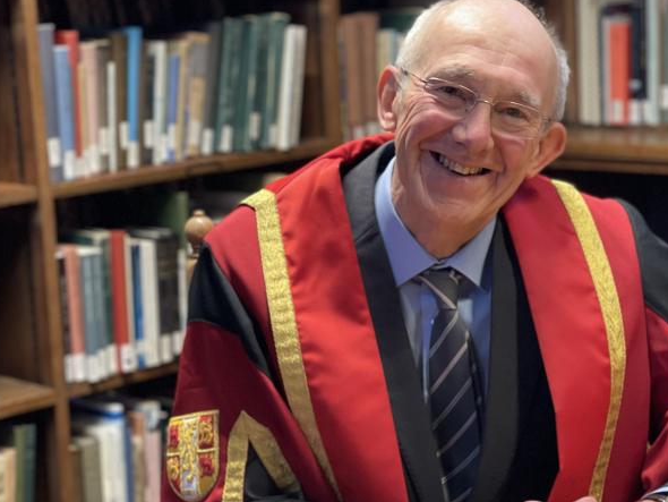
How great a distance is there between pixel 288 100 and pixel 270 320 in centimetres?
167

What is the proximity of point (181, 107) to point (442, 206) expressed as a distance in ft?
4.95

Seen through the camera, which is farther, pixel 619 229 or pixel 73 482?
pixel 73 482

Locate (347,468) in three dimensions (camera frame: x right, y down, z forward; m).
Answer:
(0.02, 0.26, 1.81)

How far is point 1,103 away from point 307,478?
146cm

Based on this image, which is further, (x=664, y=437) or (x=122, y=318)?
(x=122, y=318)

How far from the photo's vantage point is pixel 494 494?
1.87 meters

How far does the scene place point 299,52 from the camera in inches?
137

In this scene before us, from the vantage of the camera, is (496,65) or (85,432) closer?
(496,65)

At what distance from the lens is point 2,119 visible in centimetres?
302

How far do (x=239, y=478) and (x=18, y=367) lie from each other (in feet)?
4.77

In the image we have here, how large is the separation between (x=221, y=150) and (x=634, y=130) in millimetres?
1071

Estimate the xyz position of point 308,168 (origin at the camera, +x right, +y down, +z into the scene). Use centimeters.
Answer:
(-3, -11, 200)

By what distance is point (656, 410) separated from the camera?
6.60 ft

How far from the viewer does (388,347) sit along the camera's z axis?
187 cm

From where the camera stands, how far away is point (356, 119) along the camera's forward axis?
3.61 m

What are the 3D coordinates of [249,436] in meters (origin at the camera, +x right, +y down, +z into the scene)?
(-0.10, 0.22, 1.81)

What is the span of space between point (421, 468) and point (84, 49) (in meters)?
1.56

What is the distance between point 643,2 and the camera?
3.78 metres

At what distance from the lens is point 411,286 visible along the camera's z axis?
1936 millimetres

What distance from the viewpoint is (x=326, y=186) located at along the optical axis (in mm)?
1947
